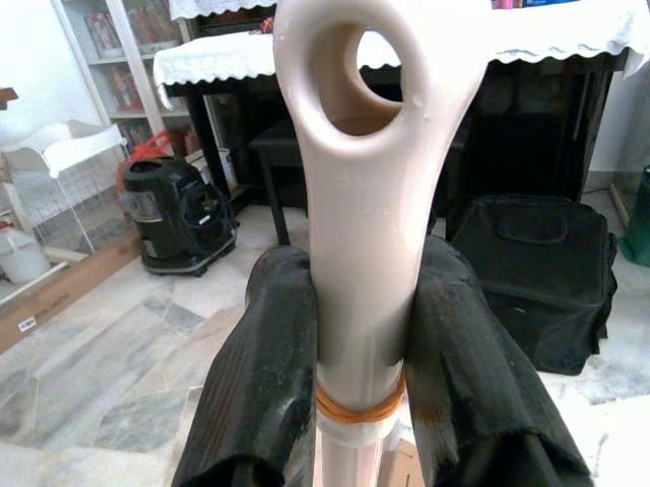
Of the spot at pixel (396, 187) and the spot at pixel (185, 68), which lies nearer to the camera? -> The spot at pixel (396, 187)
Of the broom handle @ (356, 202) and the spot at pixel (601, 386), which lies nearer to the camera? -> The broom handle @ (356, 202)
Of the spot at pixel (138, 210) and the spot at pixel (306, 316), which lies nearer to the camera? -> The spot at pixel (306, 316)
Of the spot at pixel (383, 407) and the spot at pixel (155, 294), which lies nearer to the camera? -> The spot at pixel (383, 407)
